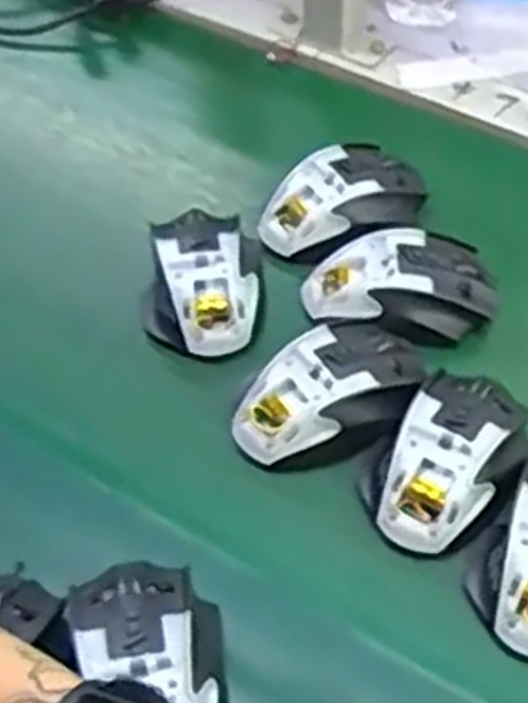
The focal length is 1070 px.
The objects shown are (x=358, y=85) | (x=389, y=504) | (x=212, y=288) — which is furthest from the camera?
(x=358, y=85)

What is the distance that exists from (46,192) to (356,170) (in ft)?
0.72

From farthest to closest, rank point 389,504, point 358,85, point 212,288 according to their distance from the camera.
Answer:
point 358,85, point 212,288, point 389,504

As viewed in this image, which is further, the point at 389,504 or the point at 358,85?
the point at 358,85

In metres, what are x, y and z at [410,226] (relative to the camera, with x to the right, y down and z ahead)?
(0.096, -0.081, 0.693)

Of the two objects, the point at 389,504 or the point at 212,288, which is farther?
the point at 212,288

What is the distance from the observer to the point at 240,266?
66.5cm

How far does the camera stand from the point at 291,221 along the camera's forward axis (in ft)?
2.35

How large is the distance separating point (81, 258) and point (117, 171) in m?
0.10

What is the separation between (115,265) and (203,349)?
3.83 inches

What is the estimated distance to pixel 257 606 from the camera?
52.9 centimetres

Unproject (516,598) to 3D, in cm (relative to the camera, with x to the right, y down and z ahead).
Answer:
(12.4, 12.1, 51.4)

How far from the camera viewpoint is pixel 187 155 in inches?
30.60

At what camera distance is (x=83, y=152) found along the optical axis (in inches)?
31.33

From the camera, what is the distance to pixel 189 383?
2.125ft

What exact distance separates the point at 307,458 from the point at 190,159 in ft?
0.91

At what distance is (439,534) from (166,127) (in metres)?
0.40

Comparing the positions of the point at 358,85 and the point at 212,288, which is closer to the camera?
the point at 212,288

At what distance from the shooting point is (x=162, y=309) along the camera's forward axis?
0.68 m

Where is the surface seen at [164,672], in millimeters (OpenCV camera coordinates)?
(-44, 142, 469)

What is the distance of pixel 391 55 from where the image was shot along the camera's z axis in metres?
0.85

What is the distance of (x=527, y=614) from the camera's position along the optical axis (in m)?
0.51

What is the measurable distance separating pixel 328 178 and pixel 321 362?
6.52 inches
